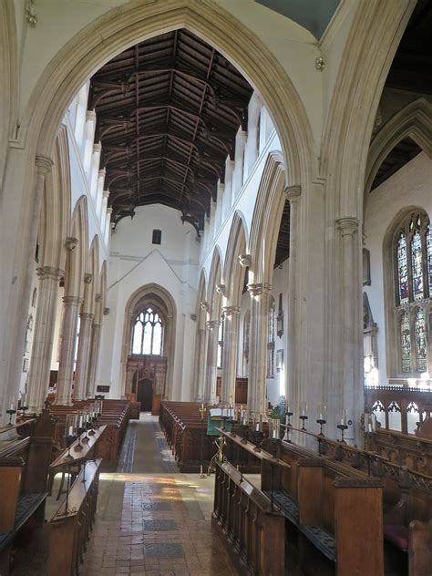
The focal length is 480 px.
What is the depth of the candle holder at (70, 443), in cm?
437.5
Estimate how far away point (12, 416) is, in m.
5.531
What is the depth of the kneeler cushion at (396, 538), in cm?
326.2
